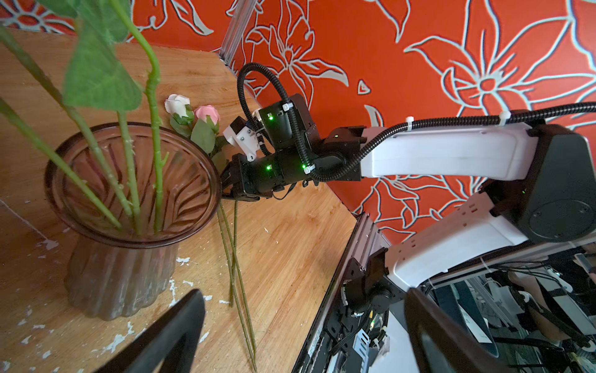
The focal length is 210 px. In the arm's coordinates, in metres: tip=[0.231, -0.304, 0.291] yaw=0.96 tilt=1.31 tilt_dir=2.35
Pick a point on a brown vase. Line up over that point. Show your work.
Brown vase: at (121, 263)
Going straight down, the gripper lands at: (168, 368)
Error right in the picture ≈ -0.083 m
Error up in the picture ≈ 0.048 m
Picture right, in the arm's axes = (cos(yaw), sin(yaw)) = (cos(0.96), sin(0.96)) = (0.574, 0.819)
Picture up, in the arm's axes = (-sin(yaw), cos(yaw)) = (-0.819, 0.574)
Move = error right · picture right + error up · picture up = -0.083 · (0.574, 0.819) + 0.048 · (-0.819, 0.574) = (-0.087, -0.040) m
Target = tip + move = (0.231, -0.304) + (-0.087, -0.040) = (0.144, -0.344) m
Distance to move = √((-0.087)² + (-0.040)²) = 0.096 m
Lined up already (within 0.02 m)? 0.096 ≥ 0.02, so no
